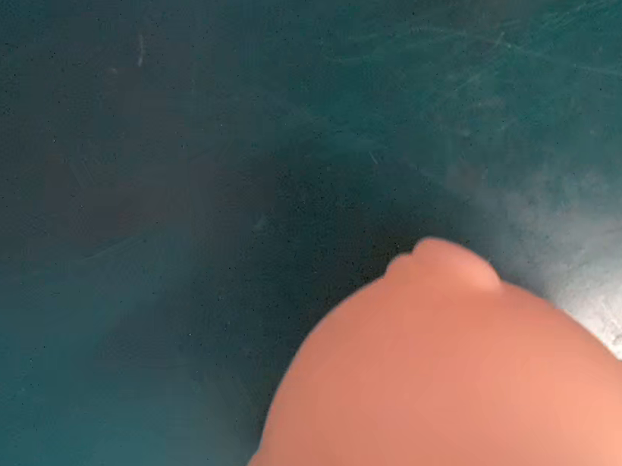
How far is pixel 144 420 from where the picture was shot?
0.635ft

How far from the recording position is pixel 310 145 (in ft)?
0.563

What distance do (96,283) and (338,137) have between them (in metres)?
0.090

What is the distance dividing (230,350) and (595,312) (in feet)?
0.440

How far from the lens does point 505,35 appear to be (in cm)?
16.0

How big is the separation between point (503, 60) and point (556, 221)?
0.180ft

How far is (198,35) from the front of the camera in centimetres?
16.9

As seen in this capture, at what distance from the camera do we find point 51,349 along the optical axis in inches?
7.52

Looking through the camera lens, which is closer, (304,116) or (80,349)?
(304,116)

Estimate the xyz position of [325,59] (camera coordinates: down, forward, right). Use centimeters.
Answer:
(-5.0, 16.7, 0.6)

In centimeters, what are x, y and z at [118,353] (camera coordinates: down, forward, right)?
(3.9, 18.9, -6.2)

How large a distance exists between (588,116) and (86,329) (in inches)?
7.16

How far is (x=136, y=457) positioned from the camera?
0.643ft

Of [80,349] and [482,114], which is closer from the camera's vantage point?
[482,114]

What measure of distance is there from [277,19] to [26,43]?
0.071 m

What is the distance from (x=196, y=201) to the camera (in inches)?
7.01

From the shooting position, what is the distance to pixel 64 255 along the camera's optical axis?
18.5 centimetres

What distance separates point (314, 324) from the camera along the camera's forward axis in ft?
0.597

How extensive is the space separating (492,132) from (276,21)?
75mm

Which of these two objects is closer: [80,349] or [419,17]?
[419,17]

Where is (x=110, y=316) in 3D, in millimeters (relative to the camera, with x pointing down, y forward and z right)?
(27, 187, -64)
